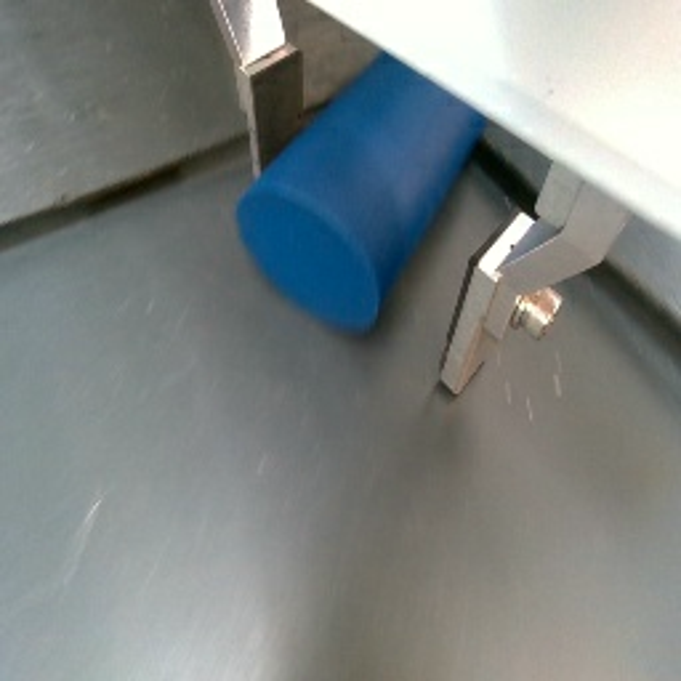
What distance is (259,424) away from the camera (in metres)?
0.12

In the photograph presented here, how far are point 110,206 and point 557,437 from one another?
6.72 inches

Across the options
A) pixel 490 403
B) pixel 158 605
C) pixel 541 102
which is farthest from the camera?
pixel 490 403

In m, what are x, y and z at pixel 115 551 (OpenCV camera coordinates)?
(-0.054, 0.039, 0.103)

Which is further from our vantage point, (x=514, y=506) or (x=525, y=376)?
(x=525, y=376)

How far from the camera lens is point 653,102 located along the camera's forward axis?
57 mm

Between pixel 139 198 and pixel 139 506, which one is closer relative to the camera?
pixel 139 506

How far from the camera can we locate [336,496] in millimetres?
113

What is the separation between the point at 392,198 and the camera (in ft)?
0.41

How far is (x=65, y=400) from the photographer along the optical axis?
4.79 inches

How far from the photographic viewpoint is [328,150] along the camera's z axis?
5.01 inches

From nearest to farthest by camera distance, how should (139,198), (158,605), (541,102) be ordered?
1. (541,102)
2. (158,605)
3. (139,198)

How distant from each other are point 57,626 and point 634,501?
15.1cm

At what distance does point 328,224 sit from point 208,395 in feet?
0.17

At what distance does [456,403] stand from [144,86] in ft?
0.47

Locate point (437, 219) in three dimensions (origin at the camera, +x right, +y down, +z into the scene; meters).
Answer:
(0.043, -0.038, 0.169)

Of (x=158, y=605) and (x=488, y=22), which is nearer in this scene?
(x=488, y=22)

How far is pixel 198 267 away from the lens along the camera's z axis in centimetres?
14.9

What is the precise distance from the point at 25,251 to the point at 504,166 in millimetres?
188

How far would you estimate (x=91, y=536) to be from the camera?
0.10 metres

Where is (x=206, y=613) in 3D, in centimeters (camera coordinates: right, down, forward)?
(-3.0, 4.8, 9.8)

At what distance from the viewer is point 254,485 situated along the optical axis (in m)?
0.11

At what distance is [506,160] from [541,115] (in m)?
0.12
